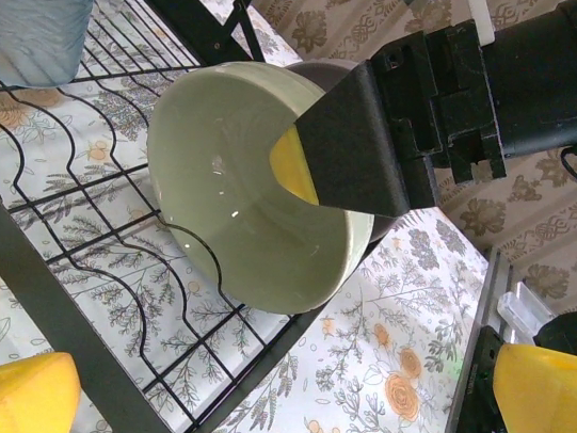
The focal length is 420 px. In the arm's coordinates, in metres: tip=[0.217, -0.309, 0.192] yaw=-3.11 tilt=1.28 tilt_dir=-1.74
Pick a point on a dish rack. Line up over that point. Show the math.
Dish rack: at (43, 307)
Where the gripper would land: below the image
Error right in the image: about -0.052 m
Error up in the image: about 0.064 m
Image right, in the arm's axes = (cos(yaw), sin(yaw)) = (cos(-3.11), sin(-3.11)) = (-1.000, -0.032)
Image up, in the arm's axes = (-sin(yaw), cos(yaw)) = (0.032, -1.000)
Move = error right * image right + error up * image up = -0.052 * (-1.000, -0.032) + 0.064 * (0.032, -1.000) = (0.054, -0.062) m
Goal = tip + move = (0.217, -0.309) + (0.054, -0.062) = (0.271, -0.371) m
Length of the move = sqrt(0.054^2 + (-0.062)^2) = 0.082 m
Lined up already (within 0.02 m)? 0.082 >= 0.02, so no
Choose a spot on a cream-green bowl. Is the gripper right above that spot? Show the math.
Cream-green bowl: at (240, 174)
Where the gripper would land: below the image
Error right in the image: about 0.029 m
Error up in the image: about 0.179 m
Image right, in the arm's axes = (cos(yaw), sin(yaw)) = (cos(-3.11), sin(-3.11)) = (-1.000, -0.032)
Image up, in the arm's axes = (-sin(yaw), cos(yaw)) = (0.032, -1.000)
Move = error right * image right + error up * image up = 0.029 * (-1.000, -0.032) + 0.179 * (0.032, -1.000) = (-0.023, -0.180) m
Goal = tip + move = (0.217, -0.309) + (-0.023, -0.180) = (0.194, -0.489) m
Length of the move = sqrt((-0.023)^2 + (-0.180)^2) = 0.181 m
Lined up (within 0.02 m)? 0.181 >= 0.02, so no
